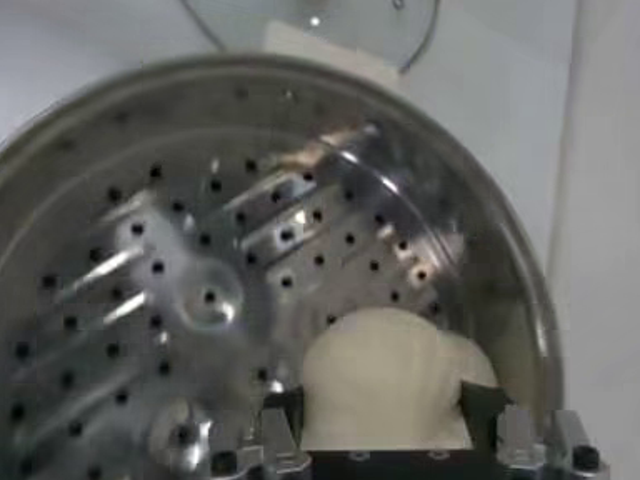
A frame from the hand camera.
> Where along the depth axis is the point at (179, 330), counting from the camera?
0.297 metres
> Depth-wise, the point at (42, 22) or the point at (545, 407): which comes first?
the point at (545, 407)
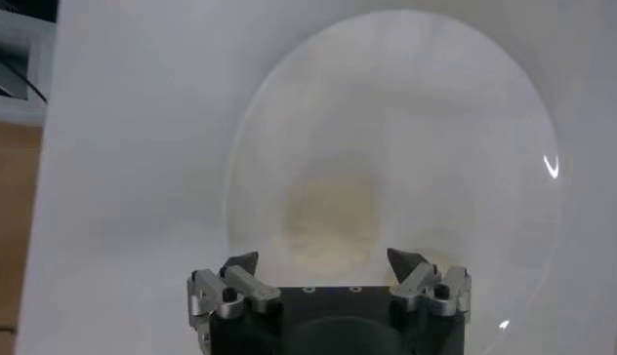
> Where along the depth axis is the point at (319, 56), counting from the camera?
0.251 metres
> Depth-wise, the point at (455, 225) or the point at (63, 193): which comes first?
the point at (63, 193)
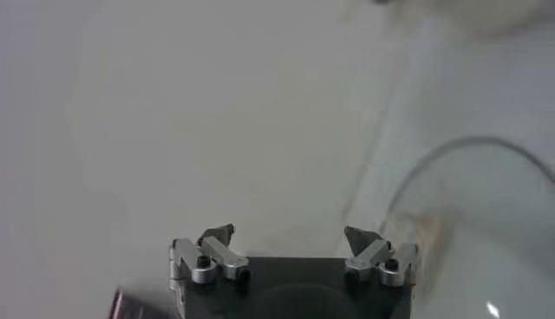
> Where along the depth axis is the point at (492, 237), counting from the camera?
0.269 metres
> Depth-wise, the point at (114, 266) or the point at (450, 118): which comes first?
the point at (450, 118)
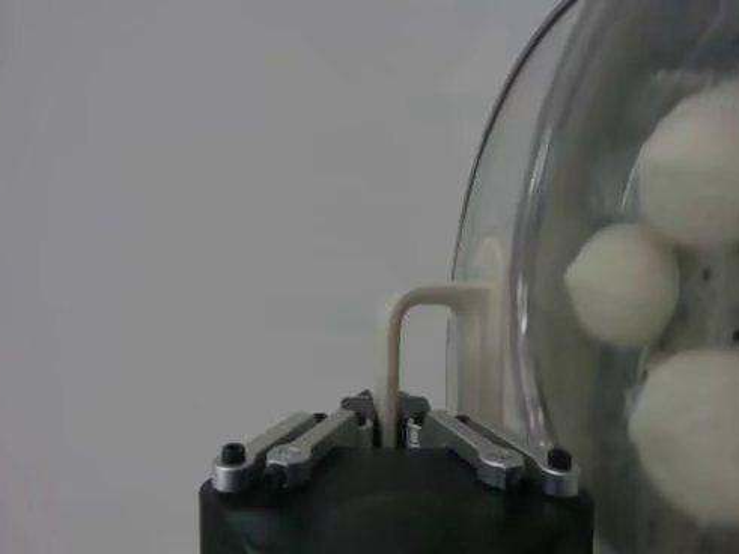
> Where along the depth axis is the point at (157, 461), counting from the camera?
0.485 metres
